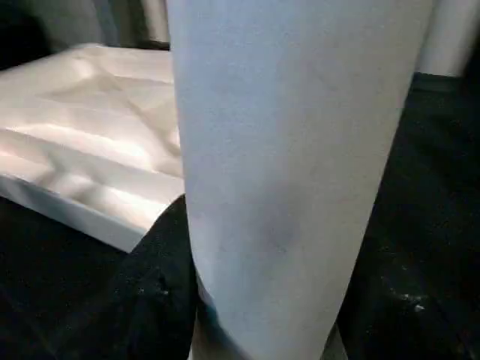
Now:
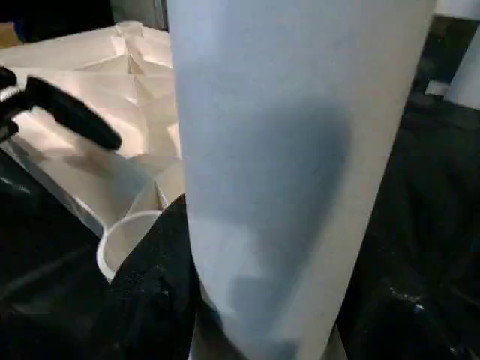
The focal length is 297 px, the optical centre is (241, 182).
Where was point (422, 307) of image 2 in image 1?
on the gripper
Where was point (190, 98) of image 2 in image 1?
moved
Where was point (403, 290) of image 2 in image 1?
on the gripper
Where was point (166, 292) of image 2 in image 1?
on the gripper
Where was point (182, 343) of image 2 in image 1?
on the gripper
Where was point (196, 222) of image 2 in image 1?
moved
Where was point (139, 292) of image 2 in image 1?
on the gripper
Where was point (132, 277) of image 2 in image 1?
on the gripper
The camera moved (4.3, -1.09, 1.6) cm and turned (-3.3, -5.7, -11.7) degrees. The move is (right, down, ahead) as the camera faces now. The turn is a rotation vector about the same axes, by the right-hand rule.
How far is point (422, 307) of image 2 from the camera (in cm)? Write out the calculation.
In image 1: it moves with the camera, so can't triangulate
Depth by eye ≈ 5.7 cm
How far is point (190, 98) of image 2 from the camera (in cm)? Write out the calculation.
In image 1: it moved, so can't triangulate
Depth by eye ≈ 5.4 cm
